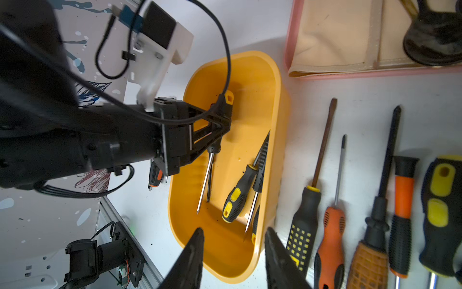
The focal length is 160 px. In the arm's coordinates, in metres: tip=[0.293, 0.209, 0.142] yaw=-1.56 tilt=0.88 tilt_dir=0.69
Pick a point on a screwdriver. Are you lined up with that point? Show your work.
Screwdriver: pixel (329, 266)
Going straight down, the gripper lands at: (297, 205)
Error right in the image ≈ 0.032 m
Error up in the image ≈ -0.047 m
Image right, in the arm's axes = (cos(yaw), sin(yaw)) = (cos(-1.56), sin(-1.56)) = (0.011, -1.000)
Image up, in the arm's axes = (-sin(yaw), cos(yaw)) = (1.000, 0.011)
Move = error right × image right + error up × image up = 0.032 × (0.011, -1.000) + (-0.047) × (1.000, 0.011) = (-0.047, -0.033) m
New position = tip + move = (0.293, 0.209) + (-0.047, -0.033) = (0.246, 0.176) m
Distance to move = √((-0.047)² + (-0.033)²) = 0.057 m
Lined up (within 0.02 m)? 0.057 ≥ 0.02, so no
